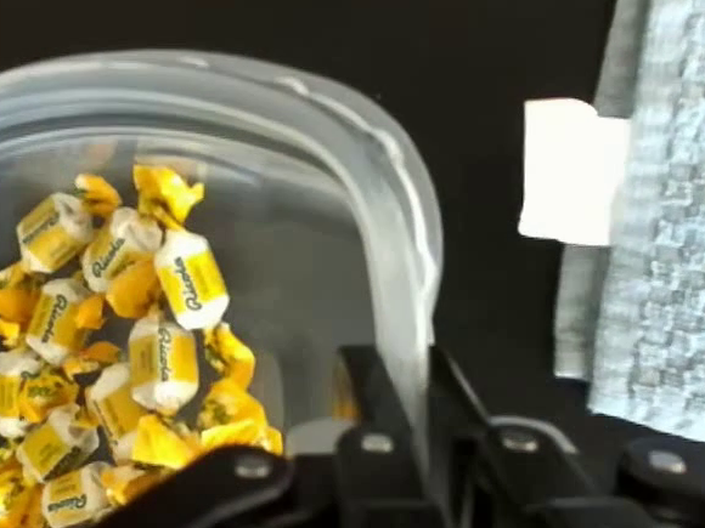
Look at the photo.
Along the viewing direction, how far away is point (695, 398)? 25.4 cm
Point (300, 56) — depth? 26.8 cm
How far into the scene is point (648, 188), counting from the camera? 25.5 cm
